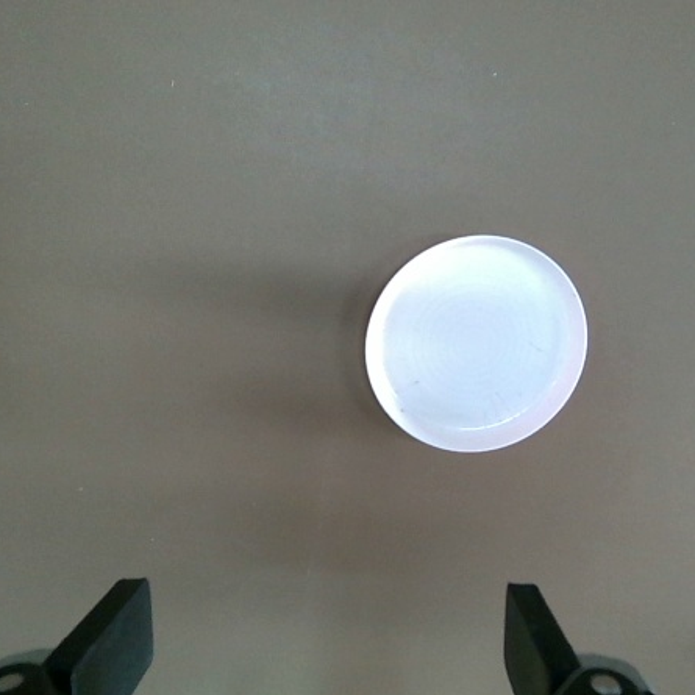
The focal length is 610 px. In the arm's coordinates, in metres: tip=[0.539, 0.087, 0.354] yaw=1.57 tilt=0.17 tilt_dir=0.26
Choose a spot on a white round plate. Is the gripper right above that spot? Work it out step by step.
White round plate: at (475, 331)
Where the gripper would land: (338, 332)
Offset right in the image ≈ 0.114 m
Offset up in the image ≈ -0.001 m
Image right, in the arm's axes = (cos(yaw), sin(yaw)) = (cos(1.57), sin(1.57)) = (0.001, 1.000)
Image up, in the arm's axes = (-sin(yaw), cos(yaw)) = (-1.000, 0.001)
Move = offset right · image right + offset up · image up = 0.114 · (0.001, 1.000) + (-0.001) · (-1.000, 0.001) = (0.001, 0.114) m
Target = tip + move = (0.539, 0.087) + (0.001, 0.114) = (0.540, 0.201) m
Length of the move = √(0.001² + 0.114²) = 0.114 m
Lined up (within 0.02 m)? 0.114 ≥ 0.02, so no
